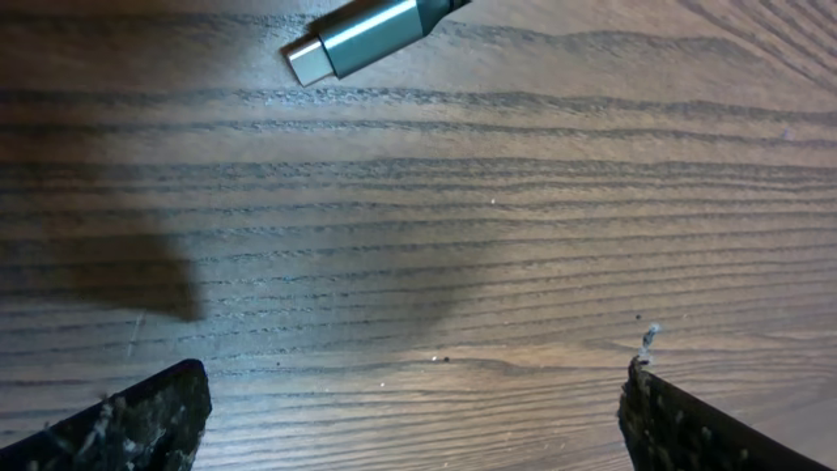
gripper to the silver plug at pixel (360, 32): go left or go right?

Easy: left.

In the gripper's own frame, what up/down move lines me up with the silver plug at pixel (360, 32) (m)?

You'd move 0.072 meters up.

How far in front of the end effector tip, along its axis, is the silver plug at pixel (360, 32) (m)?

0.024 meters.

